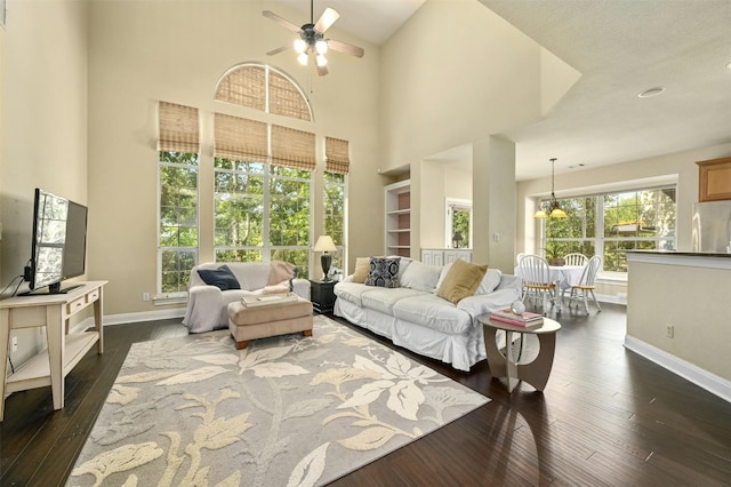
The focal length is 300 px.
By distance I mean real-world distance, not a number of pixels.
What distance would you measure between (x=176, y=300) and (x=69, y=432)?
120 inches

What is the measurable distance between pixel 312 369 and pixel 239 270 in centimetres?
245

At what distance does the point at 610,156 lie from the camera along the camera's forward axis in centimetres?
537

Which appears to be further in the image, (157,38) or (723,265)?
(157,38)

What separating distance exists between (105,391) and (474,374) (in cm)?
301

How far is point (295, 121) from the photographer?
5.67 meters

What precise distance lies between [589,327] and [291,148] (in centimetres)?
548

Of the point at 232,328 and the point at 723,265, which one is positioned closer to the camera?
the point at 723,265

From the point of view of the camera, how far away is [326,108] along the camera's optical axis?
6039mm

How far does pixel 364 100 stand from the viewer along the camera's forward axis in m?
6.56

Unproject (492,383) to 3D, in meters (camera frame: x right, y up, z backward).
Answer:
(1.06, -1.17, -2.54)

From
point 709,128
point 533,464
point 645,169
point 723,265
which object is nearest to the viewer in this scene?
point 533,464

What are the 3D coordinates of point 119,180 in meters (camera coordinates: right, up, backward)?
(-3.50, 0.90, -4.34)

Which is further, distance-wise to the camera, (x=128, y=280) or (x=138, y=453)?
(x=128, y=280)

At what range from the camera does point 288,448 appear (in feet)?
5.58

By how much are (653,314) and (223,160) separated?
19.9 feet

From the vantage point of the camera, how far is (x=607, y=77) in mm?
2795

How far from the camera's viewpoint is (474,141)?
4539mm

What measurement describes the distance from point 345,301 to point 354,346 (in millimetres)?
1152

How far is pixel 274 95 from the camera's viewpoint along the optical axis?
18.2ft

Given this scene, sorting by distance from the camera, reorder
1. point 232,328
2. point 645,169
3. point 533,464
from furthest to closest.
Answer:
1. point 645,169
2. point 232,328
3. point 533,464

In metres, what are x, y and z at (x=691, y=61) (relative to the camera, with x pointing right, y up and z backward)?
(2.67, 1.49, -2.50)

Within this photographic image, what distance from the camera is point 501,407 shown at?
85.0 inches
